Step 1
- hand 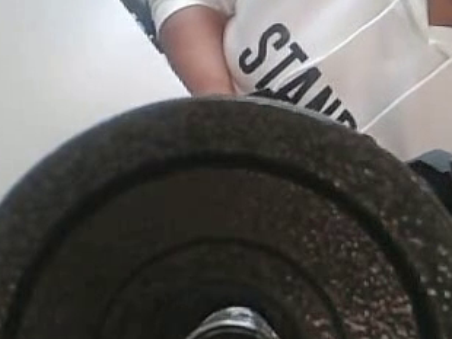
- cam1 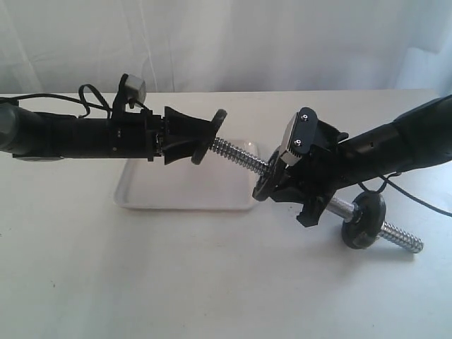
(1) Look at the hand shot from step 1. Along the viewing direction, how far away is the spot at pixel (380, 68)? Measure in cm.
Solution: It's roughly 78.5 centimetres from the lens.
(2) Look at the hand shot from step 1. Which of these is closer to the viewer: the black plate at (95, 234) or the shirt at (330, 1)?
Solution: It's the black plate.
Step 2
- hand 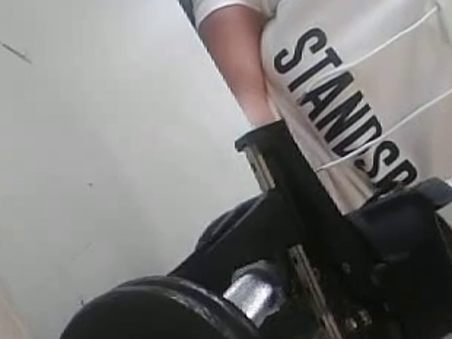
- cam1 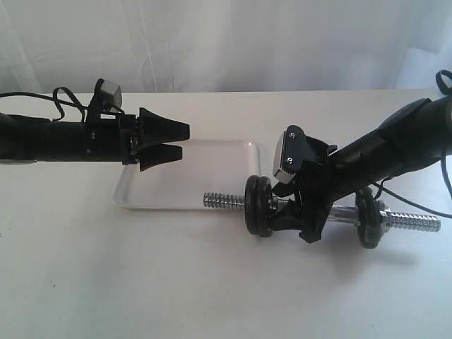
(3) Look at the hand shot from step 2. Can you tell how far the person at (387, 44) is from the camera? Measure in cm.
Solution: Roughly 82.5 centimetres.
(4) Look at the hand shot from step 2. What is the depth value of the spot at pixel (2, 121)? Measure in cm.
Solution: Its depth is about 34.2 centimetres.
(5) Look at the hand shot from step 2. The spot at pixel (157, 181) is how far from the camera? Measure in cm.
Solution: It's about 45.3 centimetres away.
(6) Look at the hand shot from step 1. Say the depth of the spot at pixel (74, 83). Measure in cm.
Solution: Around 47.0 centimetres.
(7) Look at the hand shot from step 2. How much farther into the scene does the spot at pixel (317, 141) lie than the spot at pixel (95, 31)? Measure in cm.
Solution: I'd say 39.2 centimetres.
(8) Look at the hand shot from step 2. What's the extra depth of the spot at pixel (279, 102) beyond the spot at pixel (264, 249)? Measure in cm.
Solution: The spot at pixel (279, 102) sits 61.8 centimetres further back.
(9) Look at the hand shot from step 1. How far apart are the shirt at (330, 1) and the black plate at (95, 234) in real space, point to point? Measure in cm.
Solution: 74.8 centimetres or so.
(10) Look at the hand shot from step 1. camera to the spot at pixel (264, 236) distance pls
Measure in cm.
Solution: Estimated at 10.8 centimetres.
